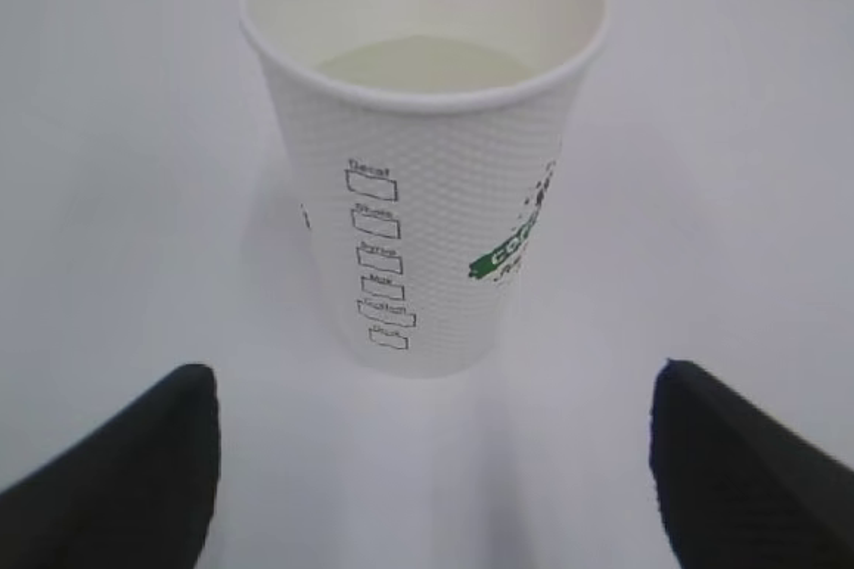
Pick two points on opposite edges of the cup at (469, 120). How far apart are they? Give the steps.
True size ≈ 6.8 cm
Edge pixels: (295, 175), (579, 87)
Size in pixels = √((579 − 295)² + (175 − 87)²) = 297 px
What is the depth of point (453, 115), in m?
0.136
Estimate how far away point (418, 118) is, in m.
0.136
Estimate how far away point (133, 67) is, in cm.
33.7
